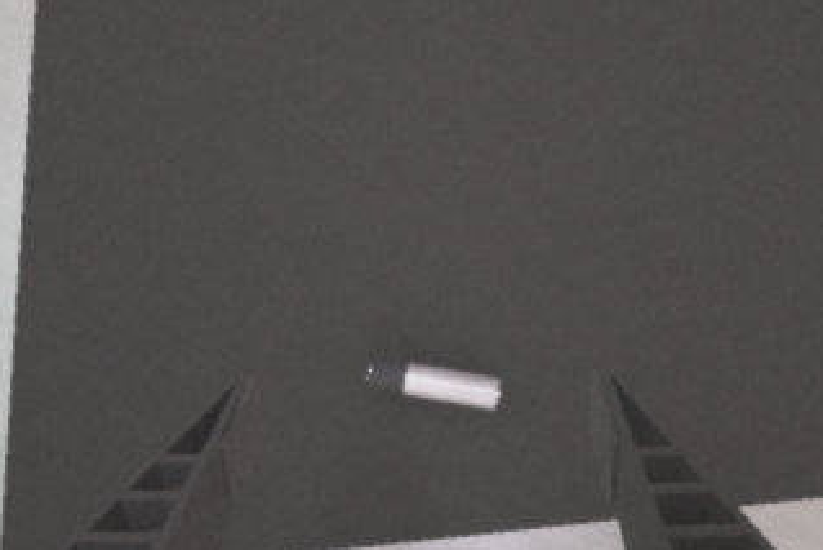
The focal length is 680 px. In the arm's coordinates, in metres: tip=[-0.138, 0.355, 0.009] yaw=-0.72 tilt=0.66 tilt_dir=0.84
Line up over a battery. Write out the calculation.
Battery: at (434, 383)
Where the gripper would land if lowered vertically: (437, 389)
Error right in the image ≈ -0.001 m
Error up in the image ≈ 0.002 m
Image right, in the arm's axes = (cos(yaw), sin(yaw)) = (cos(-0.72), sin(-0.72)) = (0.752, -0.659)
Image up, in the arm's axes = (-sin(yaw), cos(yaw)) = (0.659, 0.752)
Move = error right × image right + error up × image up = -0.001 × (0.752, -0.659) + 0.002 × (0.659, 0.752) = (0.001, 0.002) m
Goal = tip + move = (-0.138, 0.355) + (0.001, 0.002) = (-0.137, 0.357) m
Length of the move = √(0.001² + 0.002²) = 0.002 m
Lined up to begin with (within 0.02 m)? 0.002 < 0.02, so yes
